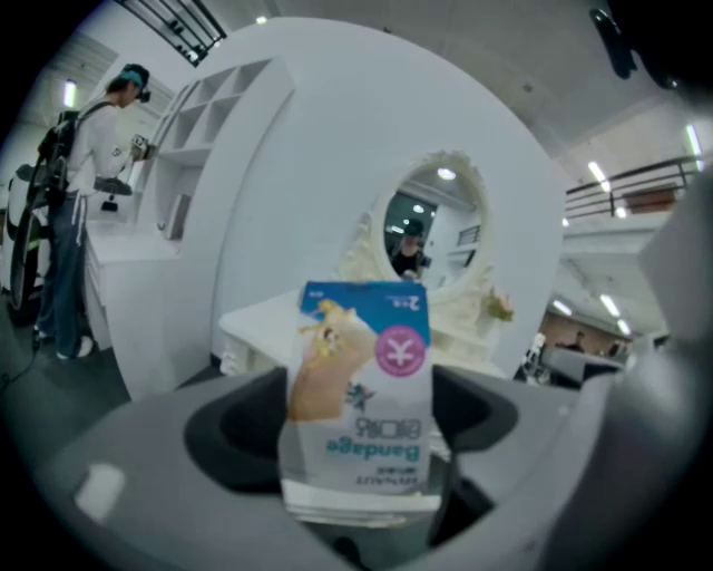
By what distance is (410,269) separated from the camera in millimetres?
678

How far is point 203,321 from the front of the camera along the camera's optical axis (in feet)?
2.412

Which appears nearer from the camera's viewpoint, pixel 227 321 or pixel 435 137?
pixel 227 321

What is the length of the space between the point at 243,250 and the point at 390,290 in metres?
0.887

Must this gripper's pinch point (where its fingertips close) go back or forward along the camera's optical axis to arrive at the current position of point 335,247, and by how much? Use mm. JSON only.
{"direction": "forward", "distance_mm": 583}

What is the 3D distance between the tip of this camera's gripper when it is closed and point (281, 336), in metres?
0.317

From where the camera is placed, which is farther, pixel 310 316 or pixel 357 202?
pixel 357 202

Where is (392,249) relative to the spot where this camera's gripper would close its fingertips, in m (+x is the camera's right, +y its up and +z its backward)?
(0.139, 0.204, -0.563)

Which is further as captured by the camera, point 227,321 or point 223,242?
point 223,242

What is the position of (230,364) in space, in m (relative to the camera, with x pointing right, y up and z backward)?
(-0.320, -0.198, -0.342)

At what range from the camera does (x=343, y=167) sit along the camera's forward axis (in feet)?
2.143

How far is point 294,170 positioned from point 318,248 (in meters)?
0.405

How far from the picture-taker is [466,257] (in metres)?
0.653

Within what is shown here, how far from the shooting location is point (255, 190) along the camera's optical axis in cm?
70.0

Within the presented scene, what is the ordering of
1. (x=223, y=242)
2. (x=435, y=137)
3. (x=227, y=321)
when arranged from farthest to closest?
(x=223, y=242) > (x=435, y=137) > (x=227, y=321)

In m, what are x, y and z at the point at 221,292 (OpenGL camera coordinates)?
(-0.744, -0.038, -0.775)

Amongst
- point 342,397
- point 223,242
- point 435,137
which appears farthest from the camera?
point 223,242

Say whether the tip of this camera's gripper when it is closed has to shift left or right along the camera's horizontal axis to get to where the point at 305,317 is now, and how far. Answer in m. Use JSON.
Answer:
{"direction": "left", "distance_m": 0.037}

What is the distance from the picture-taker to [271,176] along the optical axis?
0.686m

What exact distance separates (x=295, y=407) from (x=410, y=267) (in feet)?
2.196

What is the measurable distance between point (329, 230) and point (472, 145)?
822 mm

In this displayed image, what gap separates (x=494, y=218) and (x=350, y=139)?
29.47 inches

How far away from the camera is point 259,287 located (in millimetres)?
750

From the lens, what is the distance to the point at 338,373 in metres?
0.081

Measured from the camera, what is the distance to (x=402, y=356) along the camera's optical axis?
0.083m

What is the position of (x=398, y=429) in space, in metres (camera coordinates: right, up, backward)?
(0.021, -0.073, -0.068)

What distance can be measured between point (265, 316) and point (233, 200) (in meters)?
0.705
